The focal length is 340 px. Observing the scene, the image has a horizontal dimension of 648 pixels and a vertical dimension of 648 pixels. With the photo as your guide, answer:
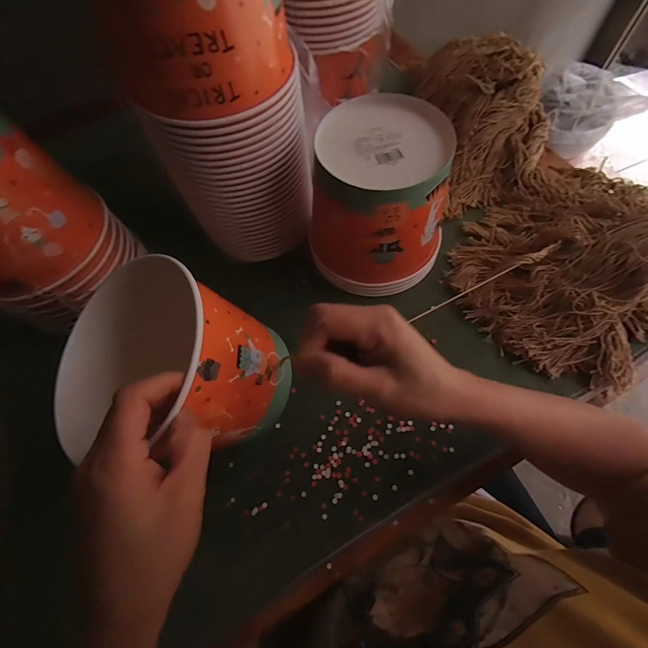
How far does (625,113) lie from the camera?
96.5 centimetres

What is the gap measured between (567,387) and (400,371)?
0.895 ft

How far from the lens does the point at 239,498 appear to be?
1.124 ft

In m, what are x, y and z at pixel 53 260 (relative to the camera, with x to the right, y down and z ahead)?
(-0.273, -0.065, 0.340)

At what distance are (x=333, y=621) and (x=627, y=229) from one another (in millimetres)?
476

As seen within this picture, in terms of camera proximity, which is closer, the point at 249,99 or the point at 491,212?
the point at 249,99

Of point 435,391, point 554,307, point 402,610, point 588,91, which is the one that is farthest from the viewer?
point 588,91

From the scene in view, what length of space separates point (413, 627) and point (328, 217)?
349 millimetres

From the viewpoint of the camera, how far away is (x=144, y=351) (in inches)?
11.29

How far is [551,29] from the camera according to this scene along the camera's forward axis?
1099 millimetres

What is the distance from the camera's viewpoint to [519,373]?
0.375 meters

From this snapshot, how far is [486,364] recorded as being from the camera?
38.4 cm

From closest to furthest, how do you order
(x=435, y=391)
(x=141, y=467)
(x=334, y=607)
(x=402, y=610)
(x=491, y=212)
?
(x=141, y=467)
(x=435, y=391)
(x=402, y=610)
(x=334, y=607)
(x=491, y=212)

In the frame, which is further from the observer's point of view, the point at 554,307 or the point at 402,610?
the point at 554,307

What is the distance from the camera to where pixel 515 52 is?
429 millimetres

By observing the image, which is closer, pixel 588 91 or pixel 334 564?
pixel 334 564

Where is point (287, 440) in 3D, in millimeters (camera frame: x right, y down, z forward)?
(-39, 125, 363)

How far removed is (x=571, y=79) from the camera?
0.957m

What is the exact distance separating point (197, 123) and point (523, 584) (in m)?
0.421

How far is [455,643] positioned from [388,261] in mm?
310

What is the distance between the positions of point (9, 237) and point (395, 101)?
38.9 centimetres

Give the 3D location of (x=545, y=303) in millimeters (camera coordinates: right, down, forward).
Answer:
(246, -23, 375)

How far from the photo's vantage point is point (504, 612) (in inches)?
8.16
